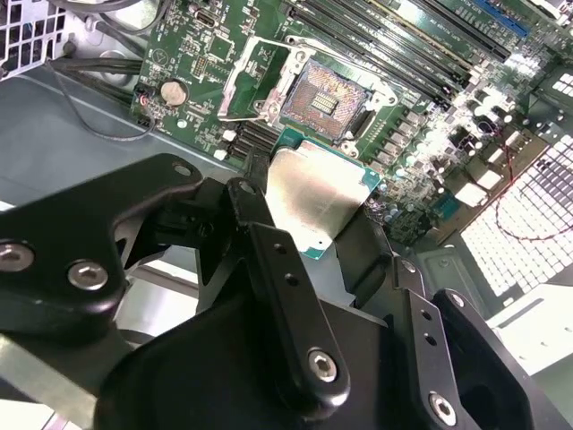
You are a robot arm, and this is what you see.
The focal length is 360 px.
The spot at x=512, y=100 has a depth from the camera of 286 millimetres.
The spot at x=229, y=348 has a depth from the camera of 67 millimetres.
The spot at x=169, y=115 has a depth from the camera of 304 millimetres.
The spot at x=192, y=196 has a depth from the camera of 106 millimetres.
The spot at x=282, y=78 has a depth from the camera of 276 millimetres.
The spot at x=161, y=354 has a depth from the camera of 60 millimetres.
